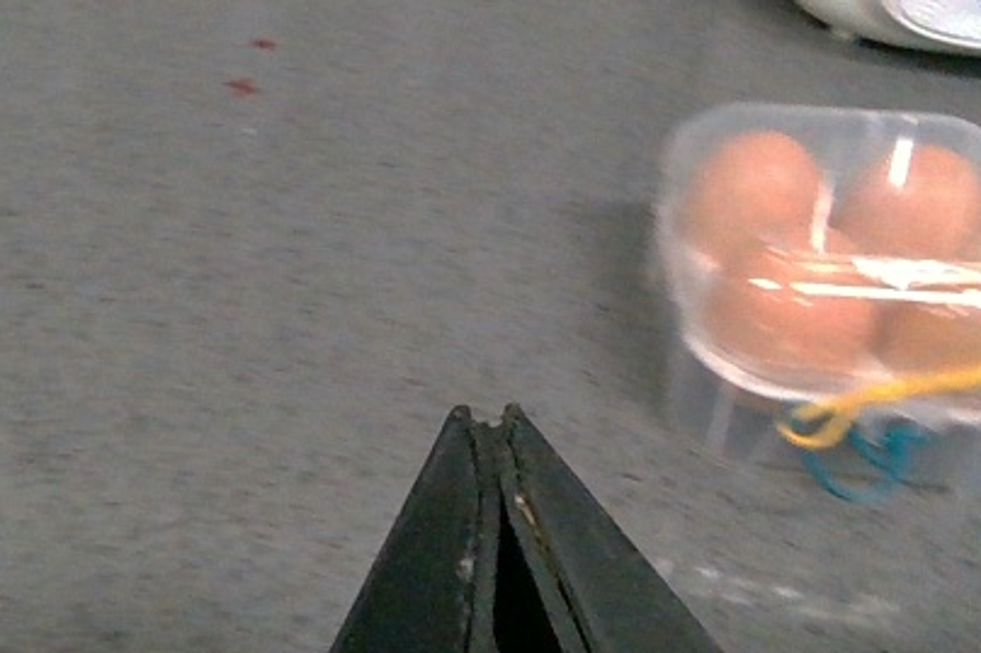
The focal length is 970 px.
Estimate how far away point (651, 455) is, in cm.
26.7
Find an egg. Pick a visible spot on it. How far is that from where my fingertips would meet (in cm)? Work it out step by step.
Where the fingertips would meet: pixel (469, 441), depth ≈ 10.2 cm
Egg: pixel (756, 188), depth ≈ 27.9 cm
Ahead = object depth - fingertip depth = 27.9 - 10.2 = 17.7 cm
Right of the fingertips ≈ 9.8 cm
Down from the fingertips ≈ -3.6 cm
Straight-line distance = sqrt(ahead^2 + right^2 + down^2) = sqrt(17.7^2 + 9.8^2 + (-3.6)^2) = 20.5 cm
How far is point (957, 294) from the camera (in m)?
0.236
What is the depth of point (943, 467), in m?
0.254
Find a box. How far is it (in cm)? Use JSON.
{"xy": [868, 265], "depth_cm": 24.0}
